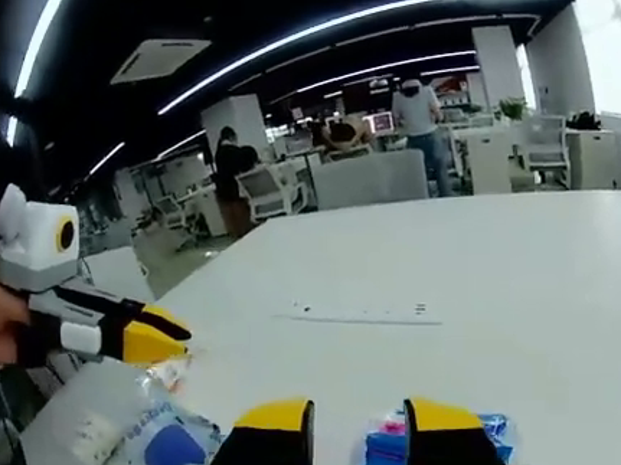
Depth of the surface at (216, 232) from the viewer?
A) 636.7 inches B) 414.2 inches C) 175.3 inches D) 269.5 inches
C)
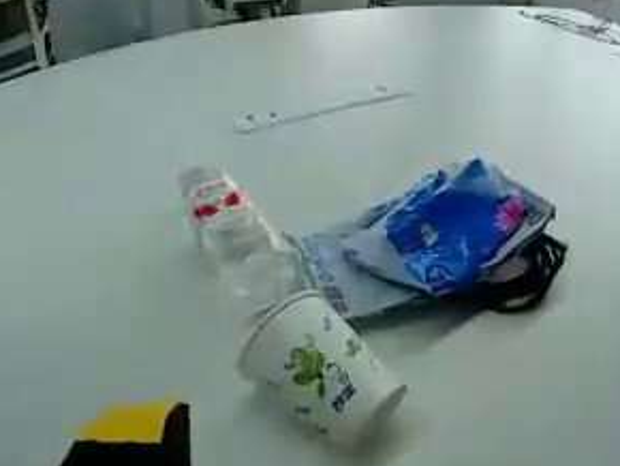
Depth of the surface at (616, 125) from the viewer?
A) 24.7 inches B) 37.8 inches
A)
